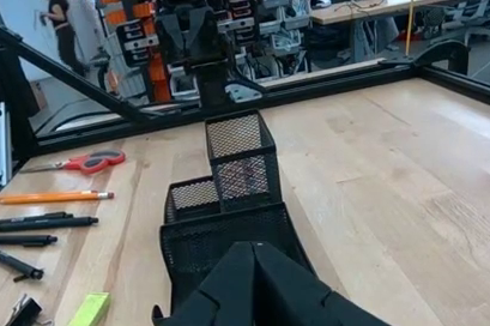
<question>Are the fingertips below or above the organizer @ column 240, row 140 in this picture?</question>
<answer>below</answer>
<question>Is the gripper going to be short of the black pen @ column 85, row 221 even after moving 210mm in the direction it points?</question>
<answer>yes</answer>
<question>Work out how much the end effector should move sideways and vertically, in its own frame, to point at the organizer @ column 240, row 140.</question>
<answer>right 15mm, down 23mm</answer>
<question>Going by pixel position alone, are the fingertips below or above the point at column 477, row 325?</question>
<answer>above</answer>
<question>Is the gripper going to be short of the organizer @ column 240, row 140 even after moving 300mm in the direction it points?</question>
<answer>no</answer>
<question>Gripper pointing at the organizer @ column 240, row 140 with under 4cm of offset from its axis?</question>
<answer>yes</answer>
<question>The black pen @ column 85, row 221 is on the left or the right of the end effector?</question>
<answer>left</answer>
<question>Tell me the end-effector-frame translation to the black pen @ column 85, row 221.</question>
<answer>left 154mm, down 132mm, forward 307mm</answer>
